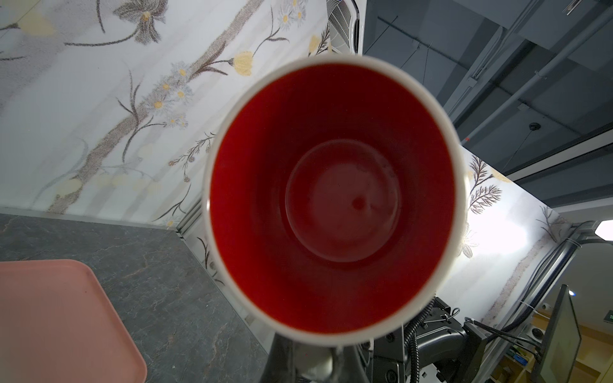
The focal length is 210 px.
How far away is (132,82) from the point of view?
1.563ft

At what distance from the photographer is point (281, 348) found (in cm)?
6.5

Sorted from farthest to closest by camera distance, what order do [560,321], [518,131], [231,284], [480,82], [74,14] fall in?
[518,131] → [480,82] → [560,321] → [74,14] → [231,284]

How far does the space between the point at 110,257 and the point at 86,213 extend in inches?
6.45

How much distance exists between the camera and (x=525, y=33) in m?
1.603

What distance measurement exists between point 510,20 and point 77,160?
2.590m

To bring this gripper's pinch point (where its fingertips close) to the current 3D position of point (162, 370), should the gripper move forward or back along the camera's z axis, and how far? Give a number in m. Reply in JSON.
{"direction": "forward", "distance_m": 0.302}

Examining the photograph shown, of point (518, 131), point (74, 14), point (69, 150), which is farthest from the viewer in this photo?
point (518, 131)

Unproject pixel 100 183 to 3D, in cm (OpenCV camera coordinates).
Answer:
(-54.5, -1.5, 54.4)

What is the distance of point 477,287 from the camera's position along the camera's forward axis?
684 millimetres

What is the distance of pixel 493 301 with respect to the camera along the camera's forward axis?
2.189 feet

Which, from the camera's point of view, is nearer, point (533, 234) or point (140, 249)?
point (140, 249)

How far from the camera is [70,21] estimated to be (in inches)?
14.26

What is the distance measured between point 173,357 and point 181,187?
50.7 cm

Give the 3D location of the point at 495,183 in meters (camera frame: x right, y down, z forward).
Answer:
(0.635, -0.018, 0.750)

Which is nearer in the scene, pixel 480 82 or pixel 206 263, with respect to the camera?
pixel 206 263

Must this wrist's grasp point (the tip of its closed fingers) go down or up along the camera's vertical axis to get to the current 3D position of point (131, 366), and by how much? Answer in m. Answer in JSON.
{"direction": "down", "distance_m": 0.228}

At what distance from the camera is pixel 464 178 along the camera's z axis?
0.060m

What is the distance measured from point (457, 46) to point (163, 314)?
3.561m

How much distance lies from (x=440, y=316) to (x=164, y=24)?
772mm

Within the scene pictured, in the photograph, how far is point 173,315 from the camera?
0.504 meters

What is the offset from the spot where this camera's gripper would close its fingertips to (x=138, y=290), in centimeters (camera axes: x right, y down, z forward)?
(-39.7, 16.4, 39.0)

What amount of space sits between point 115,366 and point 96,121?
453mm

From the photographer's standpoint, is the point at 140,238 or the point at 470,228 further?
the point at 470,228

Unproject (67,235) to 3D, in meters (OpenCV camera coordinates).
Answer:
(-0.529, 0.092, 0.459)

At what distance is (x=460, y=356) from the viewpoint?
33.9cm

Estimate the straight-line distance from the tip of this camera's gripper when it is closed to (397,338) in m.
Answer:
0.114
